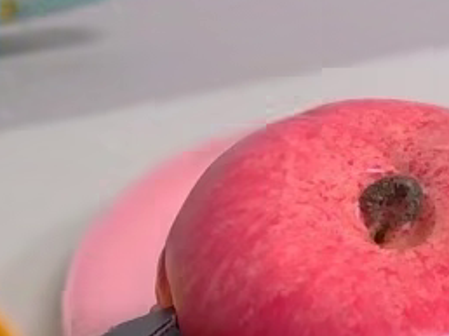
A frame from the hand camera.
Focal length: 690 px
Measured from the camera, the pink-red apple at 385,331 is 0.080 meters away.
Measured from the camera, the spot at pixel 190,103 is 0.373 meters away.
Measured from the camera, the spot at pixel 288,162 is 0.105 meters away.
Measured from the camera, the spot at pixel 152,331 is 0.087 meters away.
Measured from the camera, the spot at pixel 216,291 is 0.091 meters away.
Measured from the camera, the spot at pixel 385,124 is 0.114 meters away.
